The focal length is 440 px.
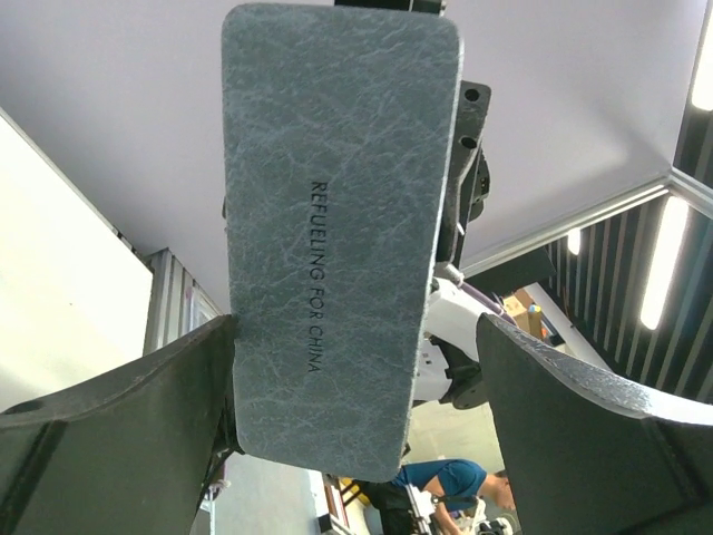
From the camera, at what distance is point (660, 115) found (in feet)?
2.594

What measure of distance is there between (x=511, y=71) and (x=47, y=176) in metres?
0.637

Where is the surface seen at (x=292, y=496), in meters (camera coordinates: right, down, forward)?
(-0.113, 0.411, 0.775)

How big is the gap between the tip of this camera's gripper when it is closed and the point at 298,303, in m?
0.020

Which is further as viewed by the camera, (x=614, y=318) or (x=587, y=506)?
(x=614, y=318)

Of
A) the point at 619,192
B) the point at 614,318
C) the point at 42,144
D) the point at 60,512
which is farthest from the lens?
the point at 614,318

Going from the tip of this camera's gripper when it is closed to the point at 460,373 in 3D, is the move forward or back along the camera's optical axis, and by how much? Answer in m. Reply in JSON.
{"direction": "forward", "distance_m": 0.359}

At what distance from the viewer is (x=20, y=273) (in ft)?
1.256

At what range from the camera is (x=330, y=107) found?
121 mm

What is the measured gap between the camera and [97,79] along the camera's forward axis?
0.534 metres

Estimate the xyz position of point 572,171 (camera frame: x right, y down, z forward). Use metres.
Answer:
(0.409, -0.182, 0.818)

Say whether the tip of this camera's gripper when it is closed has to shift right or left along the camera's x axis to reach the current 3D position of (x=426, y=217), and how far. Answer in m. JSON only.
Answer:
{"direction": "right", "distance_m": 0.023}

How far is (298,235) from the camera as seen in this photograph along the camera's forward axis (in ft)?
0.439

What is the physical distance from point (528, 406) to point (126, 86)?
0.612m

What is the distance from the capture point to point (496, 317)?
0.453 feet

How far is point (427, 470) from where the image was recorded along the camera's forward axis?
8.165ft

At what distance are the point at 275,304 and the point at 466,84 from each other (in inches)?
6.34

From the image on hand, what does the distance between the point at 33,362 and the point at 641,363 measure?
4.270 meters

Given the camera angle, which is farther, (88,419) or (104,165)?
(104,165)

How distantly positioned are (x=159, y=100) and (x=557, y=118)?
0.624 m

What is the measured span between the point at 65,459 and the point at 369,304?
0.299ft

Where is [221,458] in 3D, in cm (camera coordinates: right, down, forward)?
(-16.7, 23.7, 53.7)

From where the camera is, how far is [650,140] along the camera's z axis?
2.696ft

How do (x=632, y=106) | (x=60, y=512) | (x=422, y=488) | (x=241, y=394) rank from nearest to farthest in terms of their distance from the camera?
1. (x=60, y=512)
2. (x=241, y=394)
3. (x=632, y=106)
4. (x=422, y=488)

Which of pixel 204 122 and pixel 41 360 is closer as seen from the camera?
pixel 41 360

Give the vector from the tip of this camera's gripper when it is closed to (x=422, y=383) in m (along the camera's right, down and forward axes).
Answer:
(0.080, 0.118, 0.357)

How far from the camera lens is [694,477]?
0.183 feet
